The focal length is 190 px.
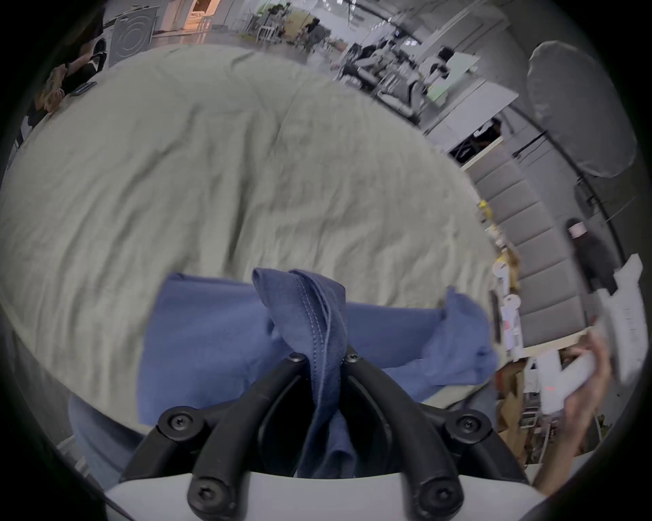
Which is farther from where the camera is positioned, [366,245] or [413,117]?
[413,117]

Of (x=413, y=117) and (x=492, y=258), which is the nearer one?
(x=492, y=258)

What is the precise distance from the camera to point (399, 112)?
78.45 inches

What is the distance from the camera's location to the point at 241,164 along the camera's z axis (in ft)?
0.643

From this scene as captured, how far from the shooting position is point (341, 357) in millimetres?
89

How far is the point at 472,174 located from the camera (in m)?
0.919

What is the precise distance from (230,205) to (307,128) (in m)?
0.228

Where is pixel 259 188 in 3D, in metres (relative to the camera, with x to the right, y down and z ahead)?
(-0.073, -0.081, 0.196)

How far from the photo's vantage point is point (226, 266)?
0.152 meters

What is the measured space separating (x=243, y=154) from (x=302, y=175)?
8.1cm

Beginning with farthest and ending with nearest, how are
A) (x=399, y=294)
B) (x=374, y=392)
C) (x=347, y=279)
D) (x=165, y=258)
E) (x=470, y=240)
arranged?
(x=470, y=240) → (x=399, y=294) → (x=347, y=279) → (x=165, y=258) → (x=374, y=392)

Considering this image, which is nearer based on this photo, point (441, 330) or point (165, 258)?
point (165, 258)

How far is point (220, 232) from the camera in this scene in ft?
0.516

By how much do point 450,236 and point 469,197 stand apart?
0.519 m

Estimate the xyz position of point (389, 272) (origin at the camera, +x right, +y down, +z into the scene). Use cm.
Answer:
(8.1, 1.5, 24.1)

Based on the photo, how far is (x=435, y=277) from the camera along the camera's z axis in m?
0.295

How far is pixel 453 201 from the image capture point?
0.516 meters

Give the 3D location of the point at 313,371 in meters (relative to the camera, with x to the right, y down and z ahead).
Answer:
(-0.006, 0.055, 0.086)

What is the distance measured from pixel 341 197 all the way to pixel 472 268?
40.3 centimetres

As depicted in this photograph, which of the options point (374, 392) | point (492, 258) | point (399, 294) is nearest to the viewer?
point (374, 392)

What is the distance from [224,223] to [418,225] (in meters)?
0.315

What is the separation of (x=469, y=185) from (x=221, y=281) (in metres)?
1.203

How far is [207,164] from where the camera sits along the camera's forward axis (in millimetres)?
174
